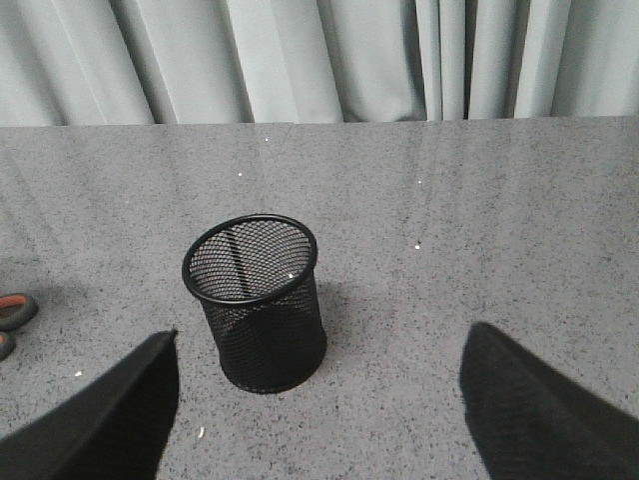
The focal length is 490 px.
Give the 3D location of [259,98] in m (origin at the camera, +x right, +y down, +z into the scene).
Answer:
(-0.090, -0.184, 0.687)

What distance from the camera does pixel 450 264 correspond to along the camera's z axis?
1.427 ft

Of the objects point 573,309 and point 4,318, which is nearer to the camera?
point 573,309

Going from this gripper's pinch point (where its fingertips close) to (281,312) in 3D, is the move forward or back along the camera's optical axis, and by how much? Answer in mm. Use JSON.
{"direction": "forward", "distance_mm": 187}

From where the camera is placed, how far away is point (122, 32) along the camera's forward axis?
672 mm

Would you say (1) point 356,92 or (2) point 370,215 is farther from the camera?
(1) point 356,92

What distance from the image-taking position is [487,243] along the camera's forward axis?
0.45m

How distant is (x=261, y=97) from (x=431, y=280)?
392mm

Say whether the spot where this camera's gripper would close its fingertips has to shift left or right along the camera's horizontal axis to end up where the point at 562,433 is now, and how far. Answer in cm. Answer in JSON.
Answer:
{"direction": "right", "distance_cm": 3.4}

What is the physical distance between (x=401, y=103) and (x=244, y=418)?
50.2 cm

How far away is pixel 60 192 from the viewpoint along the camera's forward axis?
598mm

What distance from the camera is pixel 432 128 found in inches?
25.11

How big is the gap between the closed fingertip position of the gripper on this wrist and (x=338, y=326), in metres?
0.28

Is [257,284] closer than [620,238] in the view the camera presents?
Yes

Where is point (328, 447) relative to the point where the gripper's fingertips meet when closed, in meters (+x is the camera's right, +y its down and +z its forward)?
(0.003, 0.106, 0.195)

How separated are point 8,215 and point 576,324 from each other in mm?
593

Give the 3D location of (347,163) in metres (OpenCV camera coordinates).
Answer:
(0.029, -0.080, 0.590)

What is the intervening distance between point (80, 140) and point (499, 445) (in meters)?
0.74

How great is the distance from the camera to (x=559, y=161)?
1.797ft

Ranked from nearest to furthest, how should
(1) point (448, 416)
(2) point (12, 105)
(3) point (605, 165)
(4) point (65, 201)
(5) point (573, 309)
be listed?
(1) point (448, 416) < (5) point (573, 309) < (3) point (605, 165) < (4) point (65, 201) < (2) point (12, 105)

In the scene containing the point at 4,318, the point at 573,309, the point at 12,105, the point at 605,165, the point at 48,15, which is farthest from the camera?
the point at 12,105

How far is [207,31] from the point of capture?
0.64 m

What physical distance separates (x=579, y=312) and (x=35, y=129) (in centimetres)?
76.8

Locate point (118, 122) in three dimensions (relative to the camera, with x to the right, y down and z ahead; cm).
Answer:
(-30.7, -16.0, 73.7)

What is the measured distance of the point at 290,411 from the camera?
33.6 centimetres

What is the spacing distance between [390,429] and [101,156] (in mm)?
535

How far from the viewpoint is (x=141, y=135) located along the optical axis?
701 millimetres
